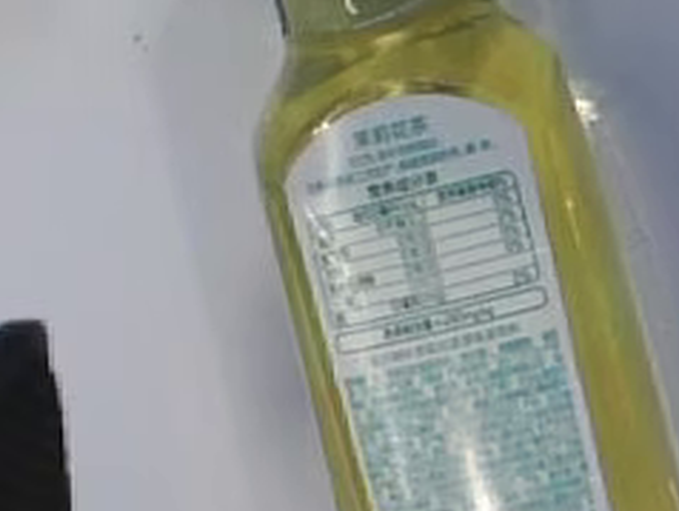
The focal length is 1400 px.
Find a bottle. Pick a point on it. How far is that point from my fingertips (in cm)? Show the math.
Where the fingertips would meet: pixel (389, 355), depth ≈ 12.1 cm
Bottle: pixel (494, 429), depth ≈ 23.2 cm
Forward = object depth − fingertip depth = 23.2 − 12.1 = 11.1 cm
Right of the fingertips ≈ 1.6 cm
Down from the fingertips ≈ 3.5 cm
Straight-line distance = √(forward² + right² + down²) = √(11.1² + 1.6² + 3.5²) = 11.7 cm
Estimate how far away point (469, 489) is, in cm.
23.2
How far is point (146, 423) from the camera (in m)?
0.303
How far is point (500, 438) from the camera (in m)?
0.232
